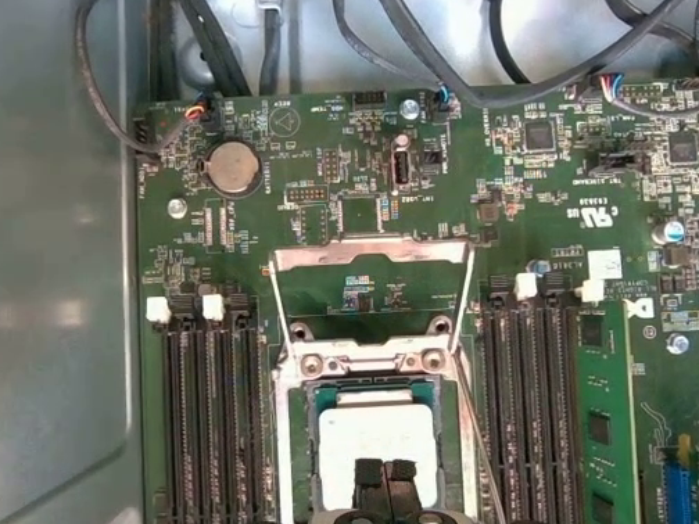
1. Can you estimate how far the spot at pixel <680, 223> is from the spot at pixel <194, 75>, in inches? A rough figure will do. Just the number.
8
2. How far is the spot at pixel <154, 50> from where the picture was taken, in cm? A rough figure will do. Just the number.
24
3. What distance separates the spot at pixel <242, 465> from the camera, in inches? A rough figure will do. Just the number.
8
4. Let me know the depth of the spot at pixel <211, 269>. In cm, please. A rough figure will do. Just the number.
22
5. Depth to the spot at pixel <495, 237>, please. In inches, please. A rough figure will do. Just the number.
9
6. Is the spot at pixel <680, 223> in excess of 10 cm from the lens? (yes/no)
yes
